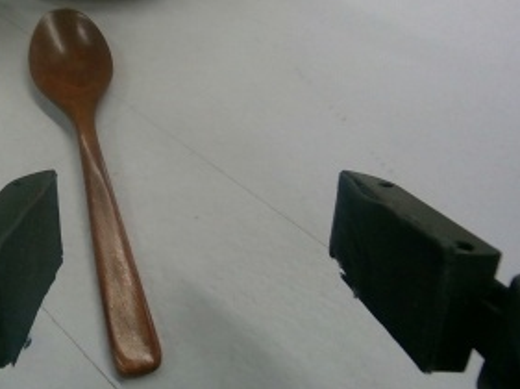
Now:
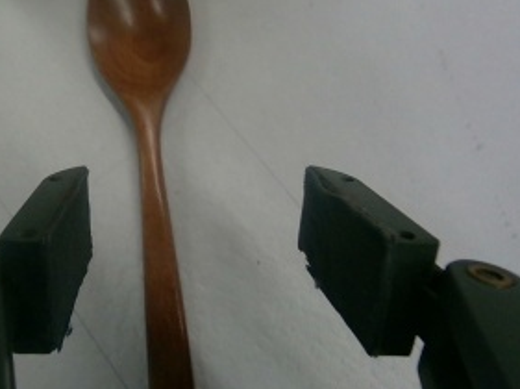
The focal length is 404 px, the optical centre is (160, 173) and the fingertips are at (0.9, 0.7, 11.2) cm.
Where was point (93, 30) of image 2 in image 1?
[34, 67]
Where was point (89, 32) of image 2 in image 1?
[31, 72]
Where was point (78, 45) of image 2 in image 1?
[22, 85]
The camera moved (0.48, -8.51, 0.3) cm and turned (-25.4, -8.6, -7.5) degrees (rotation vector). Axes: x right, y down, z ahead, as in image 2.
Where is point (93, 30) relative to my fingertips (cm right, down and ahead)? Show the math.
In image 1: (34, 67)
Lens distortion: small
Corrected for the turn = (34, 67) rotated by (25.4, 8.6, 7.5) degrees = (106, -175)
Shift in y = -175 − 30 = -205 px
Pixels from centre = -175 − 173 = -348 px
Depth = (focal length × move down − pixels from centre × move ahead) / shift = (404 × (-8.51) − (-348) × 0.3) / (-205) = (-3438.04 − (-104.4)) / (-205) = -3333.64 / (-205) = 16.3 cm
Right of the camera = (x − centre x) × depth / focal length = (93 − 160) × 16.3 / 404 = -2.7 cm
Down from the camera = (y − centre y) × depth / focal length = (30 − 173) × 16.3 / 404 = -5.8 cm
Offset = (right, down, depth) − fingertips = (-2.7, -5.8, 16.3) − (0.9, 0.7, 11.2) = (-3.6, -6.5, 5.1) cm
Between the fingers? no
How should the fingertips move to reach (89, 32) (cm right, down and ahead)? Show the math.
In image 1: (31, 72)
Lens distortion: small
Corrected for the turn = (31, 72) rotated by (25.4, 8.6, 7.5) degrees = (102, -167)
Shift in y = -167 − 32 = -199 px
Pixels from centre = -167 − 173 = -340 px
Depth = (focal length × move down − pixels from centre × move ahead) / shift = (404 × (-8.51) − (-340) × 0.3) / (-199) = (-3438.04 − (-102)) / (-199) = -3336.04 / (-199) = 16.8 cm
Right of the camera = (x − centre x) × depth / focal length = (89 − 160) × 16.8 / 404 = -3.0 cm
Down from the camera = (y − centre y) × depth / focal length = (32 − 173) × 16.8 / 404 = -5.9 cm
Offset = (right, down, depth) − fingertips = (-3.0, -5.9, 16.8) − (0.9, 0.7, 11.2) = (-3.9, -6.6, 5.6) cm
Between the fingers? no
